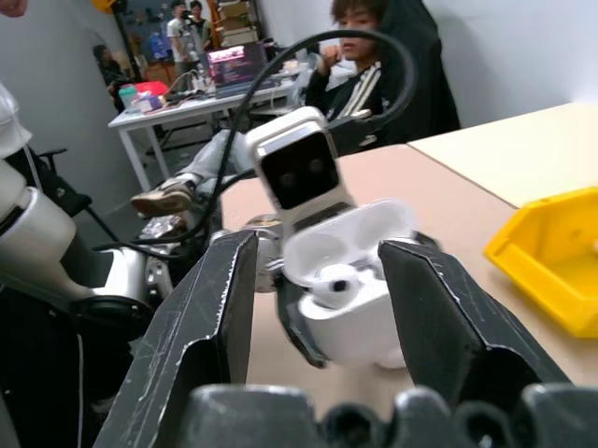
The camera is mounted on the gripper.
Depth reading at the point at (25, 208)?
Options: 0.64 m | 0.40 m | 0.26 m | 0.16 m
0.26 m
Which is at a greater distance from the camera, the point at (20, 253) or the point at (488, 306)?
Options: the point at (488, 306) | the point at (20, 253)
the point at (20, 253)
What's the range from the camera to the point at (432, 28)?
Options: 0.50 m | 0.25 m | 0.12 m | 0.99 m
0.99 m
